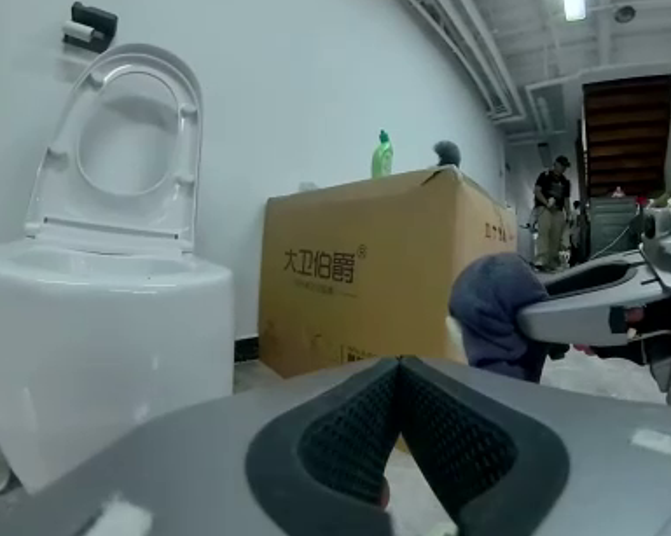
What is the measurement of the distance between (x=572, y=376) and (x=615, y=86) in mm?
3984

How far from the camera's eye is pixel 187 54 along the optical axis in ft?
2.467

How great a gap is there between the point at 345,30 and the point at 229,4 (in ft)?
2.342

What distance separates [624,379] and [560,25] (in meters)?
3.272

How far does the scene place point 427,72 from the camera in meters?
1.774

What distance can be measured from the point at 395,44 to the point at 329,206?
5.531ft

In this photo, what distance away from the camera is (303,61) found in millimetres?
1060

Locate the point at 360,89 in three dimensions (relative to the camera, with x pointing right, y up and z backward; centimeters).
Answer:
(10.7, 103.3, -132.3)

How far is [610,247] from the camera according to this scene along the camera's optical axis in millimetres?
1753

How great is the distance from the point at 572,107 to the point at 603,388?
13.130 feet

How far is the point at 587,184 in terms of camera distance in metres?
2.503

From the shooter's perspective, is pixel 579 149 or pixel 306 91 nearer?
pixel 306 91

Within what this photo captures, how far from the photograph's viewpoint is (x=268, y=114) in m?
1.008

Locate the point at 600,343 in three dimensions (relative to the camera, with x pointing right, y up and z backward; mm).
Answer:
(156, -54, -110)

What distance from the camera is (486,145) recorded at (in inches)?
112.83

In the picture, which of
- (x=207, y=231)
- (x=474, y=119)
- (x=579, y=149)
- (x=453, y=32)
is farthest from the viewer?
(x=579, y=149)

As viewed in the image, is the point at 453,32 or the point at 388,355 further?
the point at 453,32

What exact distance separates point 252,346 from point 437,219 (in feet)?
2.994

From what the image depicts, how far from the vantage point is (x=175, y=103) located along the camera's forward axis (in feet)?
1.901

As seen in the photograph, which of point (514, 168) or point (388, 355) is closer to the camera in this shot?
point (388, 355)

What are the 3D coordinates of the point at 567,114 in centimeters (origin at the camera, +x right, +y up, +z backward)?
(335.1, 224.1, -250.2)

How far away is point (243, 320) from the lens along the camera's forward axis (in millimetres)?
1060

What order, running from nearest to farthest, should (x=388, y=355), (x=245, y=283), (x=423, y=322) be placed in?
(x=423, y=322) → (x=388, y=355) → (x=245, y=283)
